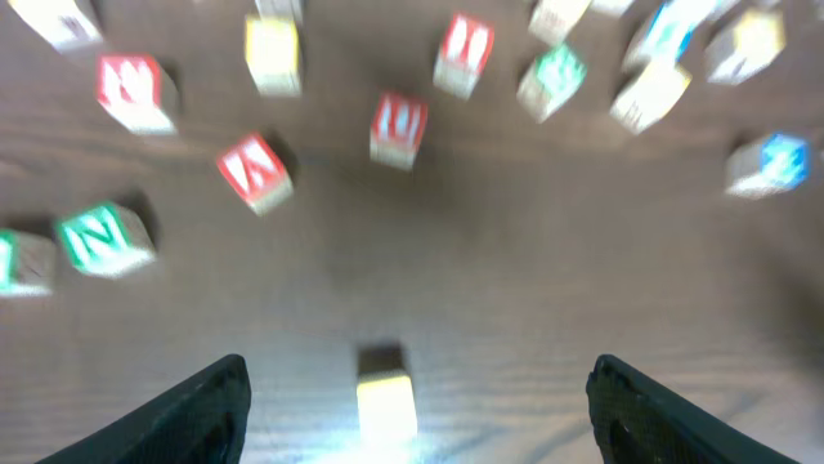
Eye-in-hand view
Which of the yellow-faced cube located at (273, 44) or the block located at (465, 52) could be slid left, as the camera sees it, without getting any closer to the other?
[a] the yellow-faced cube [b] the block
[a]
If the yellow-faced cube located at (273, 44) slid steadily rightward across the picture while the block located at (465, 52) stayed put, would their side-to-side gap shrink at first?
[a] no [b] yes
[b]
